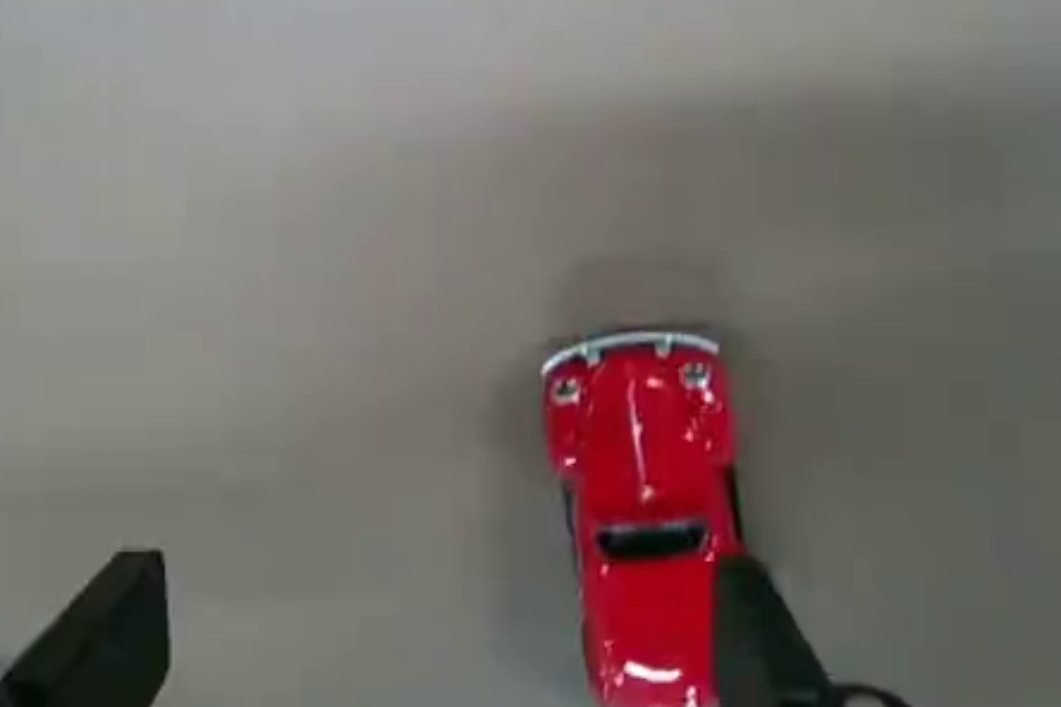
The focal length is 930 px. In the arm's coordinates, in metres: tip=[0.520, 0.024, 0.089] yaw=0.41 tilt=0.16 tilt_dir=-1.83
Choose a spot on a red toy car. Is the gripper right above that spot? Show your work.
Red toy car: pixel (636, 400)
Spot straight below the gripper: (502, 375)
Error right in the image ≈ 0.034 m
Error up in the image ≈ 0.004 m
Image right, in the arm's axes = (cos(yaw), sin(yaw)) = (cos(0.41), sin(0.41)) = (0.917, 0.399)
Image up, in the arm's axes = (-sin(yaw), cos(yaw)) = (-0.399, 0.917)
Move = error right * image right + error up * image up = 0.034 * (0.917, 0.399) + 0.004 * (-0.399, 0.917) = (0.030, 0.017) m
New position = tip + move = (0.520, 0.024) + (0.030, 0.017) = (0.550, 0.041) m
Distance to move = sqrt(0.030^2 + 0.017^2) = 0.034 m
Lined up (within 0.02 m)? 0.034 >= 0.02, so no
